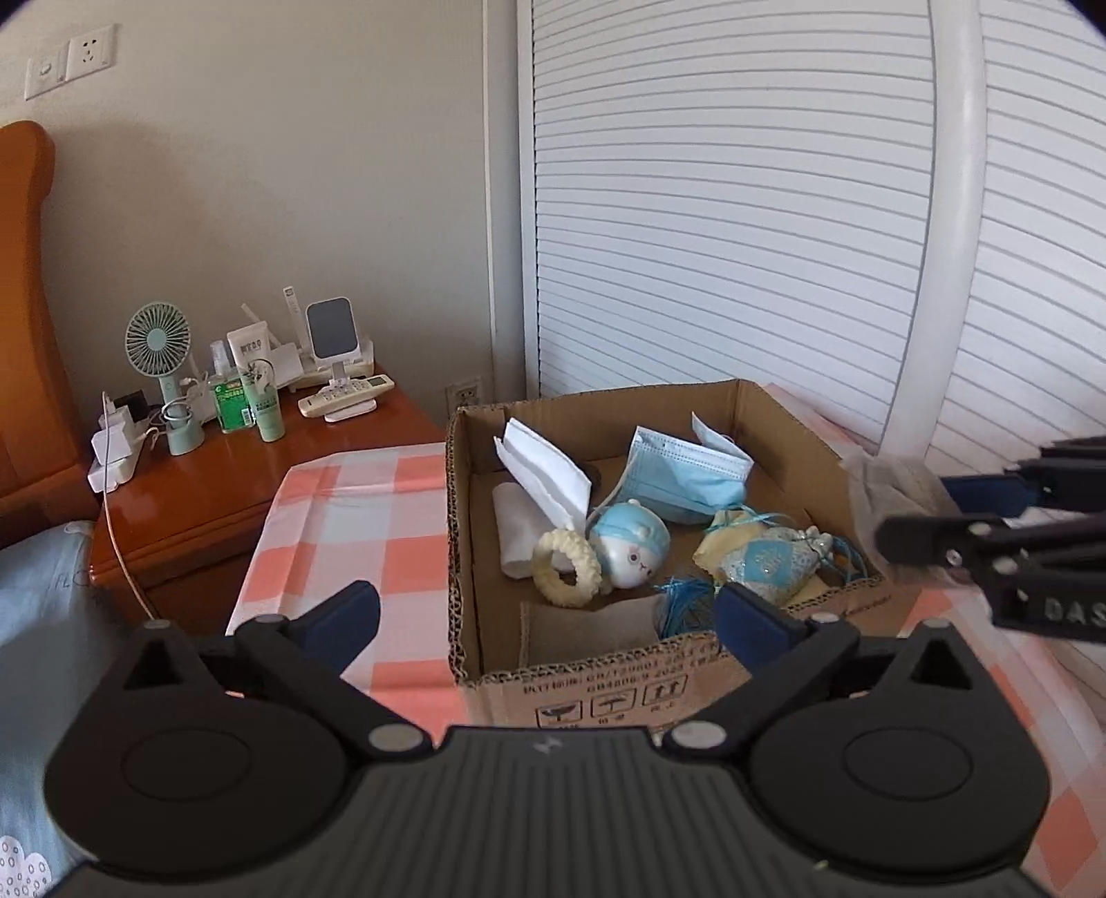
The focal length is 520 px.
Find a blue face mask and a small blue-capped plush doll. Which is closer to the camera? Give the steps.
Blue face mask: at (683, 481), depth ≈ 35.2 cm
Small blue-capped plush doll: at (634, 543), depth ≈ 28.0 cm
Compare the depths: 28.0 < 35.2
Answer: small blue-capped plush doll
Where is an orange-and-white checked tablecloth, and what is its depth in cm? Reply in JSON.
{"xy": [332, 526], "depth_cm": 38.6}
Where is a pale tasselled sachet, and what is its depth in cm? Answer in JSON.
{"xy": [760, 560], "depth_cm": 28.6}
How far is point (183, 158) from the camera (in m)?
0.563
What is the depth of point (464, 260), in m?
0.948
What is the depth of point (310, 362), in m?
0.775
